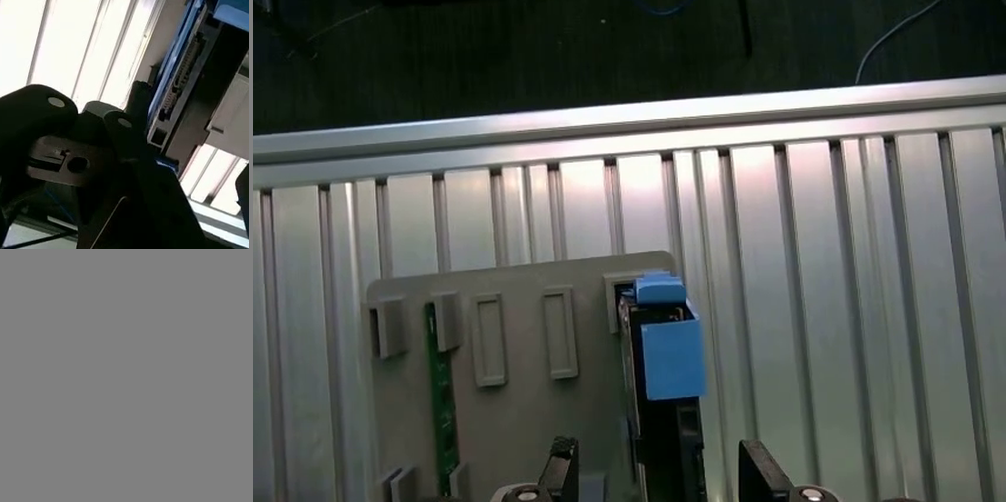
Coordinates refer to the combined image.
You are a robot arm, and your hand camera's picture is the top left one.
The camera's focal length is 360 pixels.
closest to cam between the surface at 184,153 and the surface at 241,97?
A: the surface at 241,97
B: the surface at 184,153
B
closest to cam between the disk at 195,59 and the surface at 101,75?
A: the surface at 101,75
B: the disk at 195,59
B
closest to cam between the surface at 139,14 and the surface at 61,222?
A: the surface at 139,14
B: the surface at 61,222
A
closest to cam between the surface at 154,184 and the surface at 98,85?
A: the surface at 98,85
B: the surface at 154,184
B
How far is the disk at 195,59 to the surface at 184,153?
A: 0.044 meters
B: 0.090 meters
C: 0.010 meters
D: 0.021 meters
A
what is distance between the surface at 98,85 and the surface at 61,222
A: 1.725 meters
B: 0.982 meters
B
